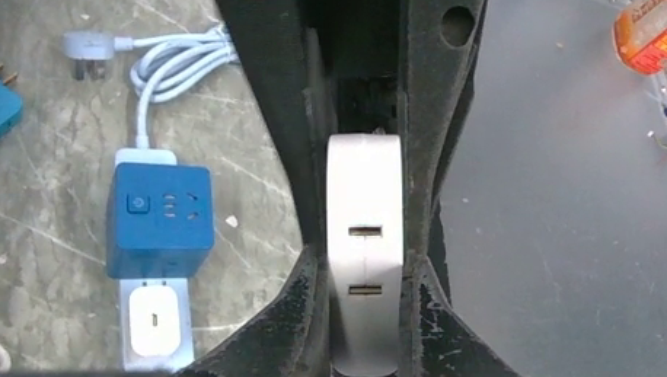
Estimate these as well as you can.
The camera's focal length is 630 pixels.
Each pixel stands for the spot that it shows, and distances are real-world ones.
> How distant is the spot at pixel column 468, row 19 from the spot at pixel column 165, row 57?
Approx. 443mm
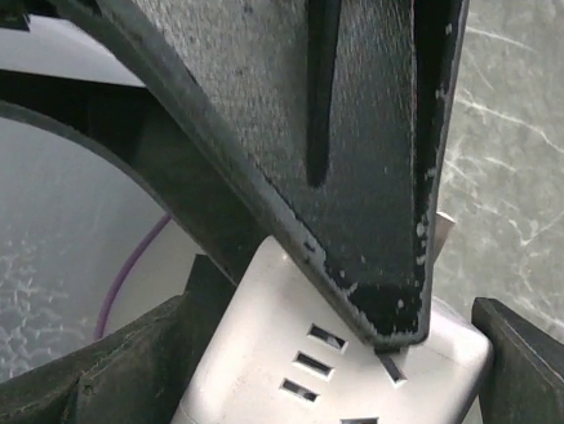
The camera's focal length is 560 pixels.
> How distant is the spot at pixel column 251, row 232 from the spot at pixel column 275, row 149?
Approx. 82mm
